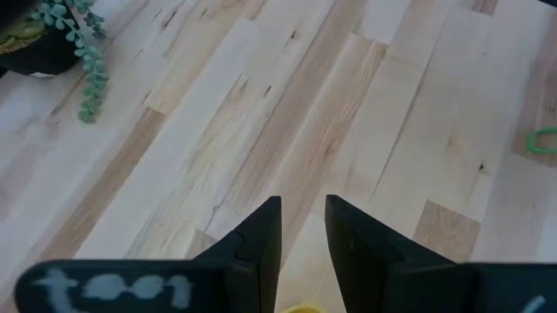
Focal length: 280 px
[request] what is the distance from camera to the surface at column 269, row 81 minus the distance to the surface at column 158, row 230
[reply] 4.5 centimeters
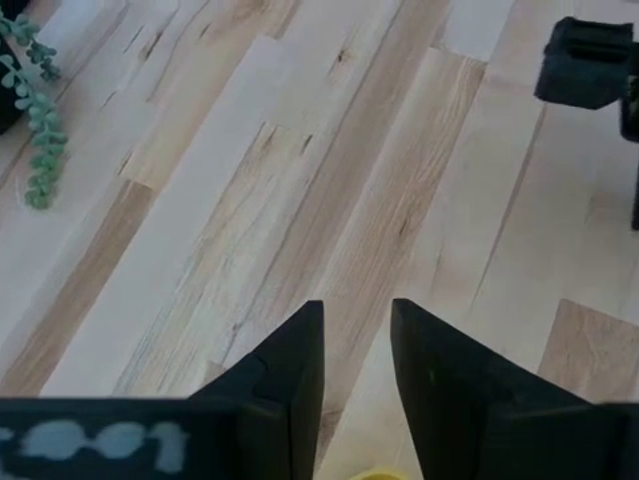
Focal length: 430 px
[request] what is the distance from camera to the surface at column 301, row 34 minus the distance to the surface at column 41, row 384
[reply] 6.9 centimeters
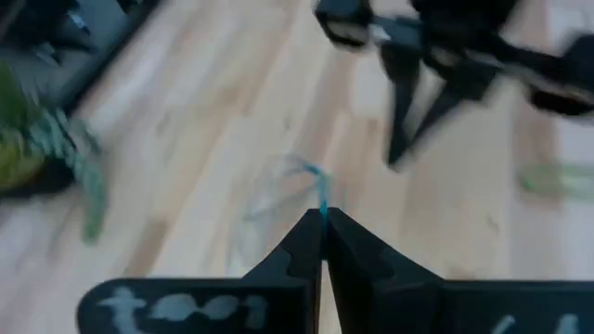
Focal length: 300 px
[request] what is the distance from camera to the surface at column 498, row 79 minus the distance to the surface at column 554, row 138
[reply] -13.7 centimeters
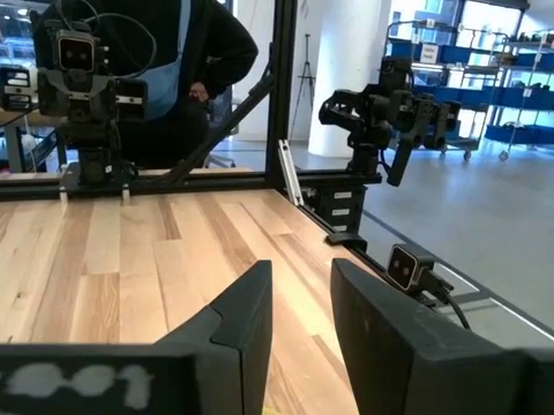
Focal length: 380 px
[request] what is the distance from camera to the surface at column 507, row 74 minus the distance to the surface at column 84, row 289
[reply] 467.4 centimeters
